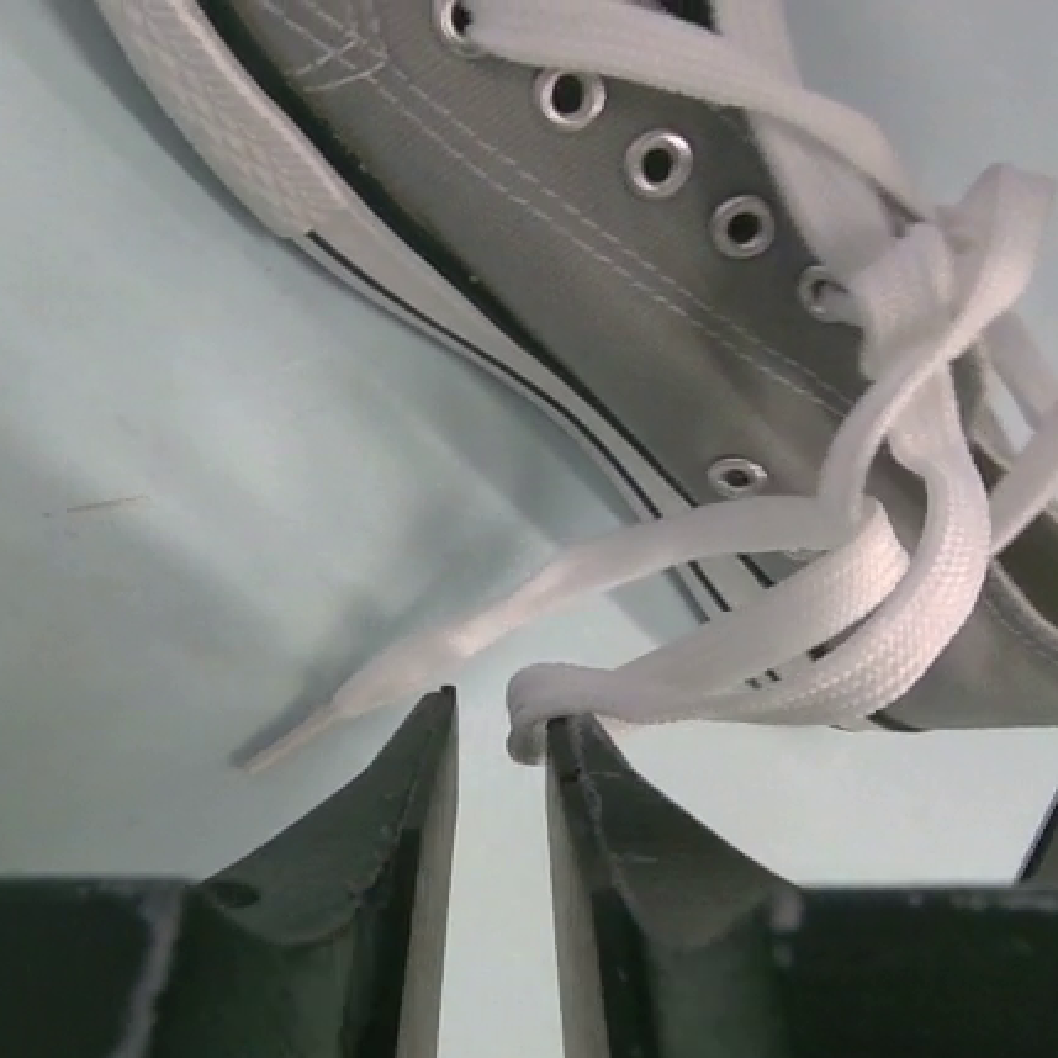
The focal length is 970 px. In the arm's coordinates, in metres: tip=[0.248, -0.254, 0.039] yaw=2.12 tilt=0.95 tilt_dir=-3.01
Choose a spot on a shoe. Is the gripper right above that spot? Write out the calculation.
Shoe: pixel (602, 196)
Spot straight below the gripper: (411, 689)
Gap right in the picture: about 0.008 m
Gap up in the picture: about 0.075 m
Picture right, in the arm's axes = (cos(yaw), sin(yaw)) = (cos(2.12), sin(2.12)) = (-0.522, 0.853)
Picture up, in the arm's axes = (-sin(yaw), cos(yaw)) = (-0.853, -0.522)
Move = gap right * picture right + gap up * picture up = 0.008 * (-0.522, 0.853) + 0.075 * (-0.853, -0.522) = (-0.068, -0.032) m
Goal = tip + move = (0.248, -0.254) + (-0.068, -0.032) = (0.180, -0.286) m
Length of the move = sqrt((-0.068)^2 + (-0.032)^2) = 0.075 m
Lined up (within 0.02 m)? 0.075 >= 0.02, so no
